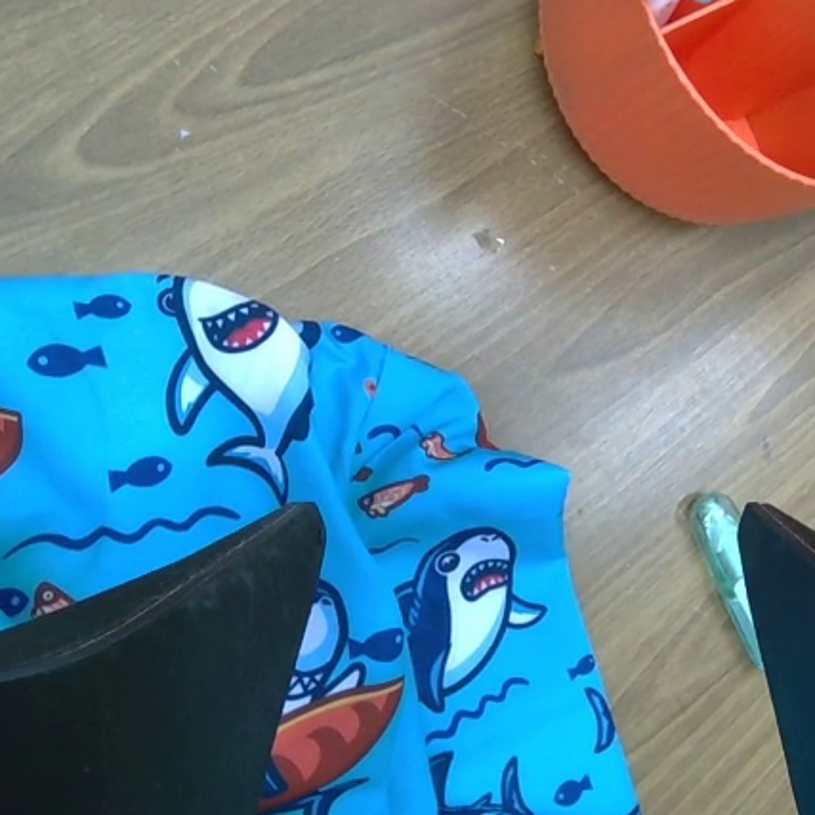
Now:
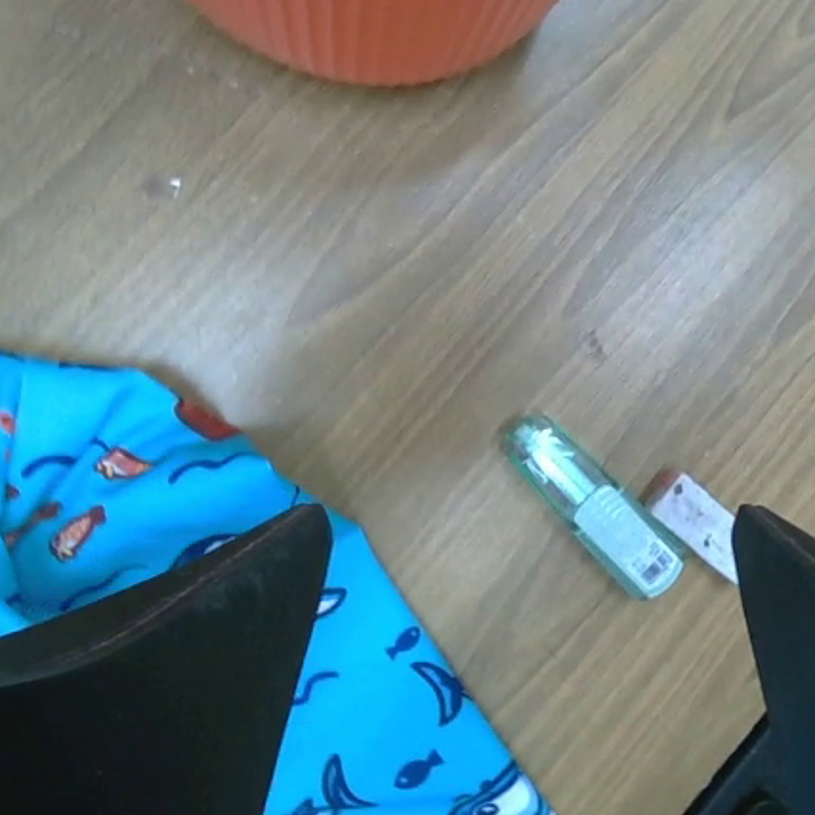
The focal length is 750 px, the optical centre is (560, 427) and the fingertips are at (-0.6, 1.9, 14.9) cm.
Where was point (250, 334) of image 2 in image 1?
[524, 372]
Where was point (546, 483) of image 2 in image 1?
[718, 553]
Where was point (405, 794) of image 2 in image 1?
[559, 811]
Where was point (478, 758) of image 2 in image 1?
[618, 792]
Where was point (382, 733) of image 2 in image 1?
[550, 747]
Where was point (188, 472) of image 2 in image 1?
[499, 465]
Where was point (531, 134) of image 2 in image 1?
[752, 275]
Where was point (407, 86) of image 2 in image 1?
[686, 221]
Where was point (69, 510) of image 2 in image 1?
[387, 476]
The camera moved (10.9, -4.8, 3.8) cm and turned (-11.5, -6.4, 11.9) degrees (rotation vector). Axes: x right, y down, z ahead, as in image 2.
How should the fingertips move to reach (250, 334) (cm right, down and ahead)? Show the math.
In image 1: (524, 372)
Lens distortion: small
Without the rotation = (524, 372) rotated by (11.5, 6.4, -11.9) degrees = (581, 217)
Shift in x = 581 − 250 = 331 px
Pixels from centre = 581 − 560 = 21 px
Depth = (focal length × move right − pixels from centre × move ahead) ÷ shift = (750 × 10.9 − 21 × 3.8) ÷ 331 = (8175 − 79.8) ÷ 331 = 8095.2 ÷ 331 = 24.5 cm
Right of the camera = (x − centre x) × depth ÷ focal length = (250 − 560) × 24.5 ÷ 750 = -10.1 cm
Down from the camera = (y − centre y) × depth ÷ focal length = (334 − 427) × 24.5 ÷ 750 = -3.0 cm
From the fingertips = (right, down, depth) − fingertips = (-10.1, -3.0, 24.5) − (-0.6, 1.9, 14.9) = (-9.5, -4.9, 9.6) cm
Between the fingers? no
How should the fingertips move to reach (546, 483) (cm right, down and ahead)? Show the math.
In image 1: (718, 553)
Lens distortion: small
Without the rotation = (718, 553) rotated by (11.5, 6.4, -11.9) degrees = (813, 359)
Shift in x = 813 − 546 = 267 px
Pixels from centre = 813 − 560 = 253 px
Depth = (focal length × move right − pixels from centre × move ahead) ÷ shift = (750 × 10.9 − 253 × 3.8) ÷ 267 = (8175 − 961.4) ÷ 267 = 7213.6 ÷ 267 = 27.0 cm
Right of the camera = (x − centre x) × depth ÷ focal length = (546 − 560) × 27.0 ÷ 750 = -0.5 cm
Down from the camera = (y − centre y) × depth ÷ focal length = (483 − 427) × 27.0 ÷ 750 = 2.0 cm
From the fingertips = (right, down, depth) − fingertips = (-0.5, 2.0, 27.0) − (-0.6, 1.9, 14.9) = (0.1, 0.1, 12.1) cm
Between the fingers? no
